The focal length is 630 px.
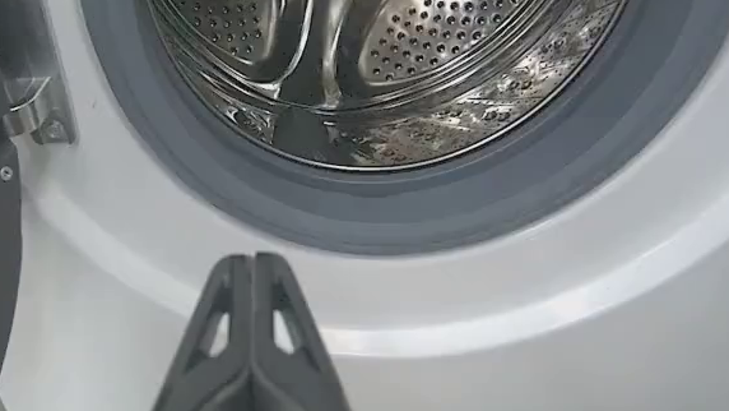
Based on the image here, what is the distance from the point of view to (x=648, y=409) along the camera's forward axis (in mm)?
504

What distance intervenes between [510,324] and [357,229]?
0.439ft

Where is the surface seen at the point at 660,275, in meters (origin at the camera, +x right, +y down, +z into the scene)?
(0.187, 0.045, 0.423)

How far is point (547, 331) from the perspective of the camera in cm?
44.4

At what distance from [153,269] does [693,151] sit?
345mm

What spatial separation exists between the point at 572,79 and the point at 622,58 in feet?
0.138

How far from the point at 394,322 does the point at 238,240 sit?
0.428 feet

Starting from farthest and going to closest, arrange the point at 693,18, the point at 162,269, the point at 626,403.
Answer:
the point at 626,403 → the point at 162,269 → the point at 693,18

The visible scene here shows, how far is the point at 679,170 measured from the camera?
39.8 cm

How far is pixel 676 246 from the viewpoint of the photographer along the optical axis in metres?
0.422

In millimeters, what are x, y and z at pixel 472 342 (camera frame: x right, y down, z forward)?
(74, 98, 453)

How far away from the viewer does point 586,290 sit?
1.451 feet

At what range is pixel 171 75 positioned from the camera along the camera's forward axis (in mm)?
367

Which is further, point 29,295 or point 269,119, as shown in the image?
point 269,119

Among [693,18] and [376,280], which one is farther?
[376,280]

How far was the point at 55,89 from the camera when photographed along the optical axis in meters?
0.330

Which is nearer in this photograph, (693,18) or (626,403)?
(693,18)

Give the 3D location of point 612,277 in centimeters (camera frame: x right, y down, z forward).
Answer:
(16.2, 4.9, 43.7)

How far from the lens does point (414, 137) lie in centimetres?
50.3

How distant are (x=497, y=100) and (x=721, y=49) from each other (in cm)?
15.9

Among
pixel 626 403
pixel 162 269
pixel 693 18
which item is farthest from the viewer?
pixel 626 403

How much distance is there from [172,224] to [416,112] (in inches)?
8.58

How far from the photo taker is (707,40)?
1.152 ft
